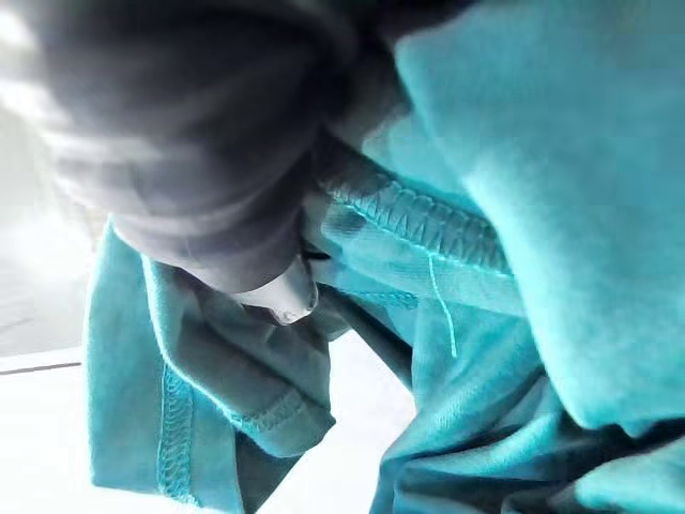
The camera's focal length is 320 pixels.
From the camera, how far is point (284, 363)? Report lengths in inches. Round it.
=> 4 inches
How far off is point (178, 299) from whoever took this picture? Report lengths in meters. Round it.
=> 0.08 meters
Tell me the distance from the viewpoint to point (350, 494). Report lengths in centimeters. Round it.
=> 56 centimeters
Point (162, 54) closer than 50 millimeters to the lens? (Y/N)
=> Y
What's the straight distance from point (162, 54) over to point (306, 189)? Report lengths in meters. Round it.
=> 0.03 meters
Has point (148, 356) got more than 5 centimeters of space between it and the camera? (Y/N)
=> Y
